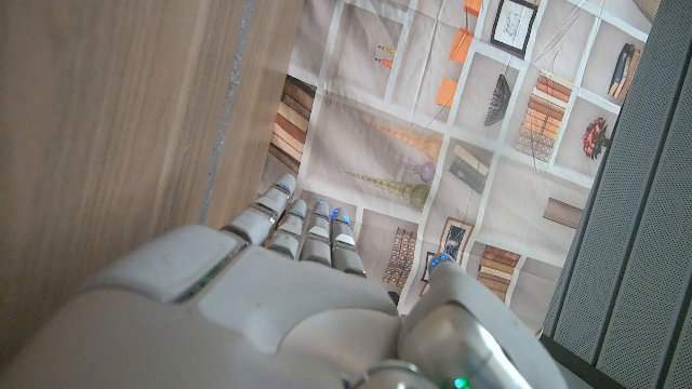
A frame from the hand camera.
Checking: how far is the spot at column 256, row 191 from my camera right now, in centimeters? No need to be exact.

Around 50 centimeters

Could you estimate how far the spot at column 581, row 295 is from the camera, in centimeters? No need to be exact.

Around 114 centimeters

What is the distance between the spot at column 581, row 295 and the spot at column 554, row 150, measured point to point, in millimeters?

Around 936 millimeters

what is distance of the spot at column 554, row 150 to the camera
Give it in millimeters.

Around 609 millimeters

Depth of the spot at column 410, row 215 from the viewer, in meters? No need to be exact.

Around 0.59 meters

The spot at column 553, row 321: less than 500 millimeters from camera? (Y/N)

N

